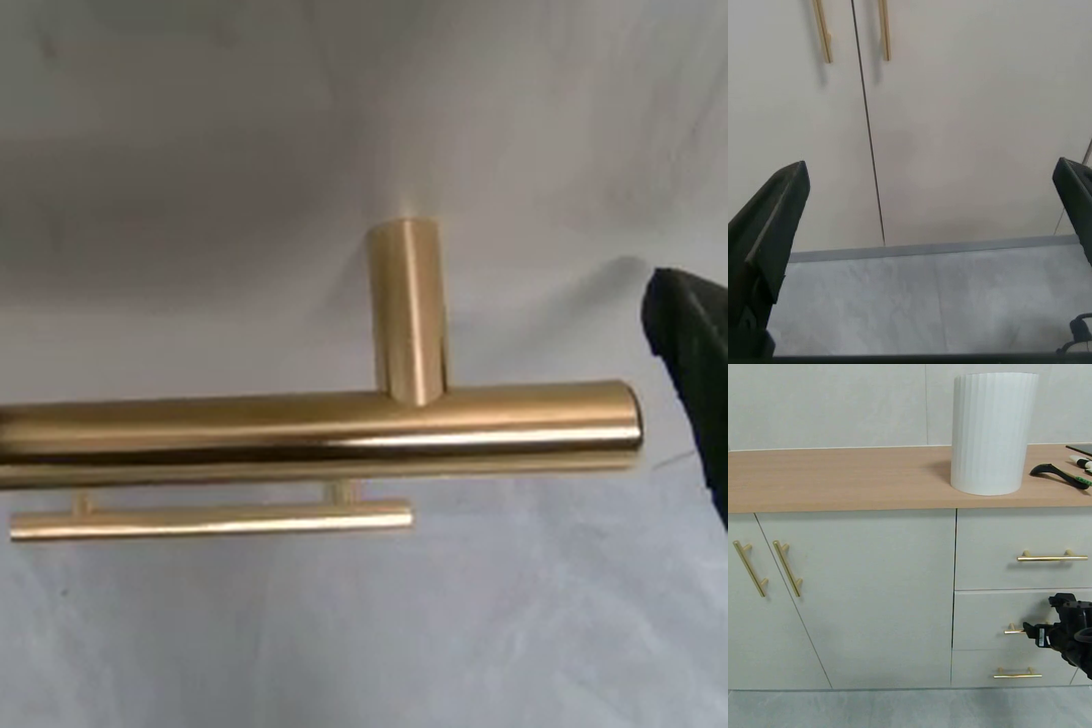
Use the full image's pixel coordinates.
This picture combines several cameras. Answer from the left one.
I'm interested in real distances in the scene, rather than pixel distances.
**The point at <146, 578> is how far from the point at <256, 666>? No need to be exact.**
~79 millimeters

**How far is the point at <77, 622> from me, looking through this camera? No need to be exact.**
It's about 506 millimeters away.

**How much distance separates the camera from the point at <397, 589>? No need to be exact.**
Close to 524 millimeters.

**The point at <370, 638> and the point at <140, 682>: distance? No need to be exact.**
133 millimeters or so.

**Find the distance between the point at <77, 622> and the point at <397, 589>. No need to be exact.**
~184 millimeters

**depth of the point at <256, 666>
No need to be exact.**
Approximately 515 millimeters.

